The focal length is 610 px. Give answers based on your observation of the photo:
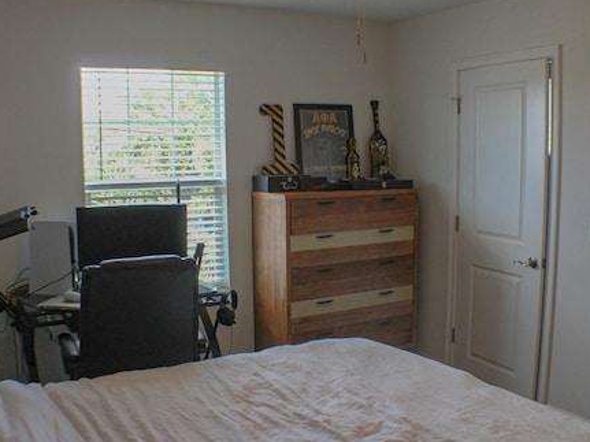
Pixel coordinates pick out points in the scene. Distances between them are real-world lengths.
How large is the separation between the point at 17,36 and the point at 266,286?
2.07 m

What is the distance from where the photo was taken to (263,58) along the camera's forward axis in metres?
4.03

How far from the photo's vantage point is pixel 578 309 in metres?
3.33

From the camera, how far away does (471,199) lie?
394 cm

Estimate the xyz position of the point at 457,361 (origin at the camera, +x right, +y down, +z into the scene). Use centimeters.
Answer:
(110, 95, 412)

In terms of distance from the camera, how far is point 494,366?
3.83m

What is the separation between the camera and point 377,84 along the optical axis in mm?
4482

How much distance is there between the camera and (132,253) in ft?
11.2

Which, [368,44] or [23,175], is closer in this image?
[23,175]

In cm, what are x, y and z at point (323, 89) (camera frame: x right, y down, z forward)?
(20, -92, 427)

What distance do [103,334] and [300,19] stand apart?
2592 mm

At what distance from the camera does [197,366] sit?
7.60ft

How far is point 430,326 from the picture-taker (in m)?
4.32

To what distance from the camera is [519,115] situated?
357cm

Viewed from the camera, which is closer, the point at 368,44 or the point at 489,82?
the point at 489,82

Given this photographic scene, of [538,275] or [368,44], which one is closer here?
[538,275]

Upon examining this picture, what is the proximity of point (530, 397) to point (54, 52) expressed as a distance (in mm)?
3399

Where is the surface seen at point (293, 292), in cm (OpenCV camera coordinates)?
(-1, 44, 372)

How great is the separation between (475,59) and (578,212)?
1.16m

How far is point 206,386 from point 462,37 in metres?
2.86

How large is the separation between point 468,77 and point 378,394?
251cm
